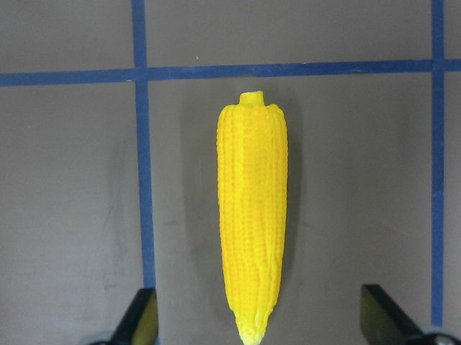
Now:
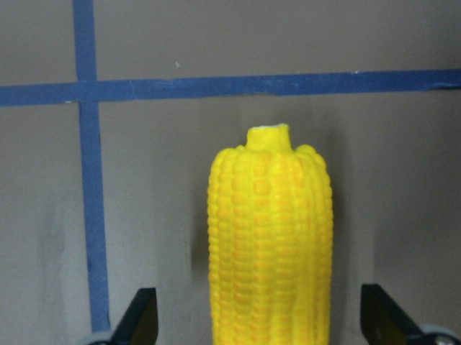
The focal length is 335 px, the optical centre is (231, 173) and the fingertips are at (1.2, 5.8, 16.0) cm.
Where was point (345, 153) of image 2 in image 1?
[298, 112]
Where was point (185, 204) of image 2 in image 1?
[200, 144]
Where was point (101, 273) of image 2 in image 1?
[147, 190]
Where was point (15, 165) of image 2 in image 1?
[93, 120]
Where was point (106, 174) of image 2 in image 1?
[152, 126]
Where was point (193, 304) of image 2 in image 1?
[205, 208]
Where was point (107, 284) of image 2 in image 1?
[151, 197]
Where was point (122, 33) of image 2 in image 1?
[162, 38]
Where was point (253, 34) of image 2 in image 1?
[243, 40]
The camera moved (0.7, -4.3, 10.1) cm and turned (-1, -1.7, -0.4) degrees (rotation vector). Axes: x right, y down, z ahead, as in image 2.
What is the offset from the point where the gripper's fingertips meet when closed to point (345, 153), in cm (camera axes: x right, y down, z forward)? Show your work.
In image 1: (298, 112)
Lens distortion: small
With the camera's turn undone = (298, 112) rotated by (1, 1.7, 0.4) degrees = (309, 106)
Shift in y = 106 - 153 = -47 px
Pixels from centre = 106 - 173 = -67 px
Depth = (focal length × move down - pixels from centre × move ahead) / shift = (335 × (-4.3) - (-67) × 10.1) / (-47) = (-1440.5 - (-676.7)) / (-47) = -763.8 / (-47) = 16.3 cm
Right of the camera = (x - centre x) × depth / focal length = (345 - 231) × 16.3 / 335 = 5.5 cm
Down from the camera = (y - centre y) × depth / focal length = (153 - 173) × 16.3 / 335 = -1.0 cm
From the fingertips = (right, down, depth) - fingertips = (5.5, -1.0, 16.3) - (1.2, 5.8, 16.0) = (4.3, -6.8, 0.3) cm
Between the fingers? no
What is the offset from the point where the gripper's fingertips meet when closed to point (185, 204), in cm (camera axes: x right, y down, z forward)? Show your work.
In image 1: (200, 144)
Lens distortion: small
With the camera's turn undone = (200, 144) rotated by (1, 1.7, 0.4) degrees = (210, 138)
Shift in y = 138 - 204 = -66 px
Pixels from centre = 138 - 173 = -35 px
Depth = (focal length × move down - pixels from centre × move ahead) / shift = (335 × (-4.3) - (-35) × 10.1) / (-66) = (-1440.5 - (-353.5)) / (-66) = -1087 / (-66) = 16.5 cm
Right of the camera = (x - centre x) × depth / focal length = (185 - 231) × 16.5 / 335 = -2.3 cm
Down from the camera = (y - centre y) × depth / focal length = (204 - 173) × 16.5 / 335 = 1.5 cm
From the fingertips = (right, down, depth) - fingertips = (-2.3, 1.5, 16.5) - (1.2, 5.8, 16.0) = (-3.5, -4.3, 0.5) cm
Between the fingers? no
